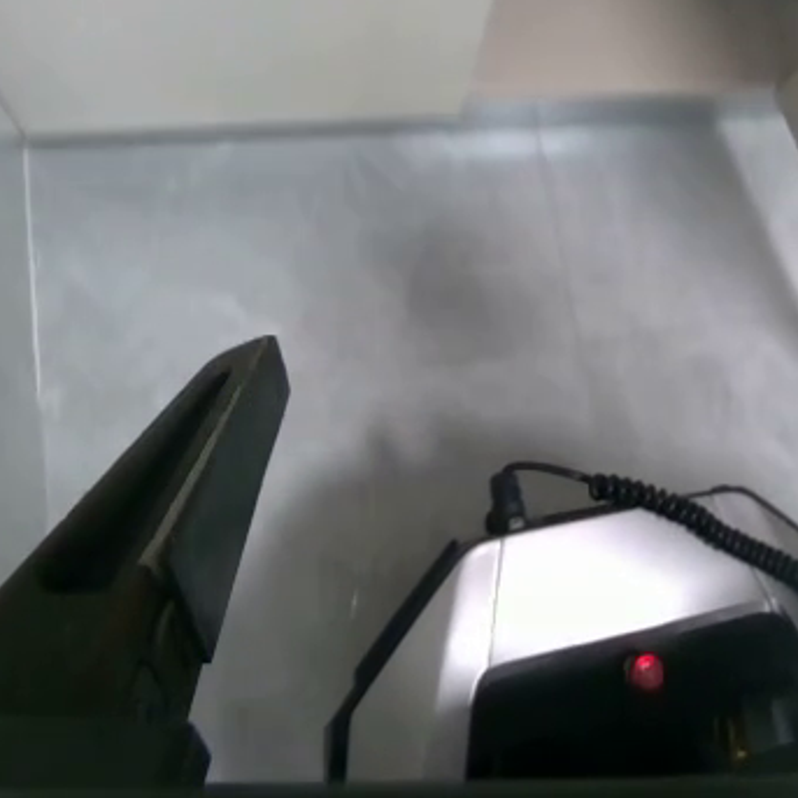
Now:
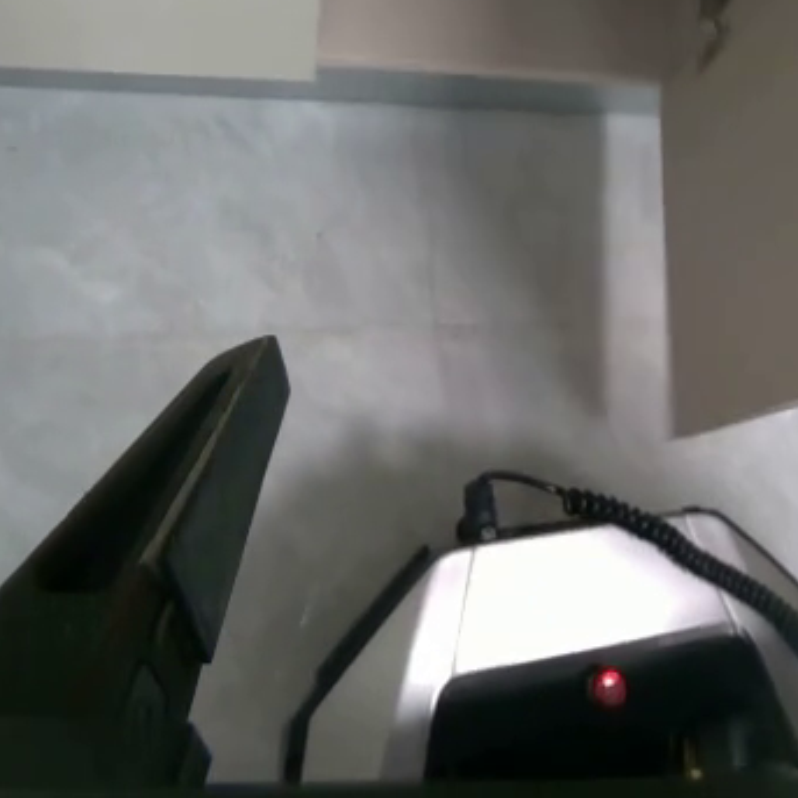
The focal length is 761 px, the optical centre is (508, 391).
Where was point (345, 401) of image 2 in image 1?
[501, 418]
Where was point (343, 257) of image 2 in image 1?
[485, 280]
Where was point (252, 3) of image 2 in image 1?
[417, 49]
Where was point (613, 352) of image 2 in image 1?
[745, 353]
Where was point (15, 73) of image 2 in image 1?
[177, 131]
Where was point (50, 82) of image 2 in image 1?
[207, 137]
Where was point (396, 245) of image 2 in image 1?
[533, 265]
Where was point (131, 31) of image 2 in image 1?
[302, 85]
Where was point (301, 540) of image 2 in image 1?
hidden
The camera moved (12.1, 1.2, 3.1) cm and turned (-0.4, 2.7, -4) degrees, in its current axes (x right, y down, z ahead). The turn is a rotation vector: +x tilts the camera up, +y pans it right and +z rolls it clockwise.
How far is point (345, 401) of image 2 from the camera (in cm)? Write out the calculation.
In image 1: (501, 418)
Lens distortion: small
Corrected for the turn = (501, 418) rotated by (0.4, -2.7, 4) degrees = (463, 411)
Shift in x = 463 - 345 = 118 px
Pixels from centre = 463 - 508 = -45 px
Depth = (focal length * move right - pixels from centre * move ahead) / shift = (761 * 12.1 - (-45) * 3.1) / 118 = (9208.1 - (-139.5)) / 118 = 9347.6 / 118 = 79.2 cm
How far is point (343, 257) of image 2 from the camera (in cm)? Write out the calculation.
In image 1: (485, 280)
Lens distortion: small
Corrected for the turn = (485, 280) rotated by (0.4, -2.7, 4) degrees = (457, 272)
Shift in x = 457 - 343 = 114 px
Pixels from centre = 457 - 508 = -51 px
Depth = (focal length * move right - pixels from centre * move ahead) / shift = (761 * 12.1 - (-51) * 3.1) / 114 = (9208.1 - (-158.1)) / 114 = 9366.2 / 114 = 82.2 cm
